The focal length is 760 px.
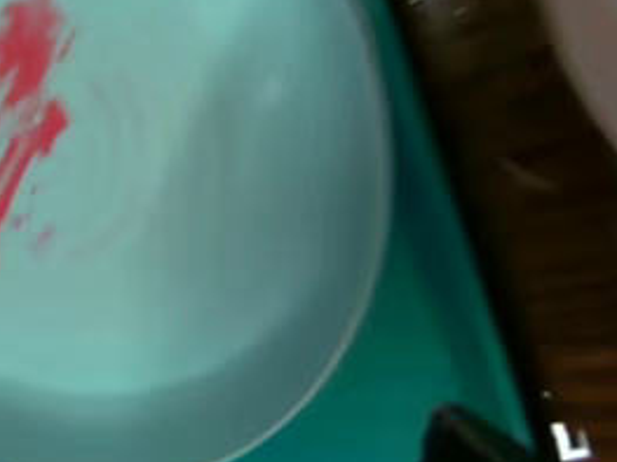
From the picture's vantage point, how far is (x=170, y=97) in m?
0.178

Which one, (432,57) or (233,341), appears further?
(233,341)

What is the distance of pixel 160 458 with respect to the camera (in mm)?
212

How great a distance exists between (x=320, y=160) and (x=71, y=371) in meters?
0.098

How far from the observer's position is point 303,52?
16.8 cm

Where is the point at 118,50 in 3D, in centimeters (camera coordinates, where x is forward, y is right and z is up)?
(17.6, -4.5, 4.3)

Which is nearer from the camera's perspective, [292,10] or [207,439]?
[292,10]

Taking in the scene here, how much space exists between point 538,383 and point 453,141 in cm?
5.9

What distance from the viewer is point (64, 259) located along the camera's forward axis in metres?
0.201

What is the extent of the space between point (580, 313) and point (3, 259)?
0.474 ft

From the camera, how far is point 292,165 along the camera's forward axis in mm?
178

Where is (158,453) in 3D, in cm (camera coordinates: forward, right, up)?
(21.3, -4.2, -6.2)

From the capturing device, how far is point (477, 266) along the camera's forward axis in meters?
0.182

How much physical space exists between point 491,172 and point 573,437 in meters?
0.065

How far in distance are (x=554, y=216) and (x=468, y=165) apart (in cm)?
2.0

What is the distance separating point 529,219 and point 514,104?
2.5 centimetres

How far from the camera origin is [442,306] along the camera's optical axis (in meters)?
0.186

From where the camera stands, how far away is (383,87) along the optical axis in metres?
0.167

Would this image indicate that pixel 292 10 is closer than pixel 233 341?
Yes

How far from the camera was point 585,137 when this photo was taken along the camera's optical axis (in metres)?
0.167

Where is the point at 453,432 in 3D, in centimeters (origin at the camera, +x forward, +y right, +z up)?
(9.3, 1.6, -2.2)
